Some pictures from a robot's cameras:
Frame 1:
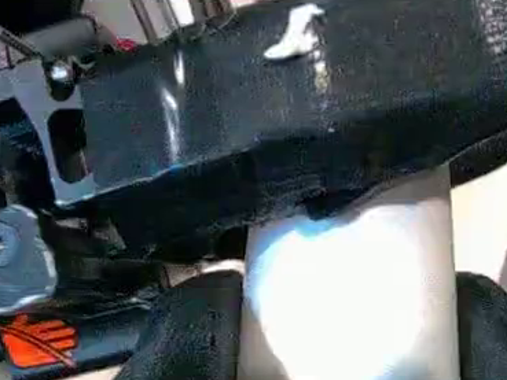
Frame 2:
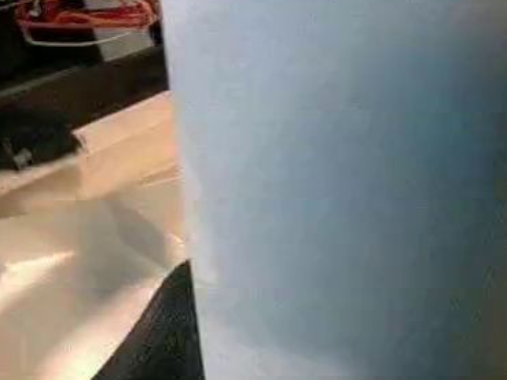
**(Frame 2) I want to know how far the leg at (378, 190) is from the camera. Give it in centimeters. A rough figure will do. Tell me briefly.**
The z-distance from the camera to the leg at (378, 190) is 5 centimetres.

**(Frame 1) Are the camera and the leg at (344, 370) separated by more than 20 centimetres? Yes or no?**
No.

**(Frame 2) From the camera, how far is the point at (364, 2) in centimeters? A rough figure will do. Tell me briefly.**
The distance from the camera to the point at (364, 2) is 4 centimetres.

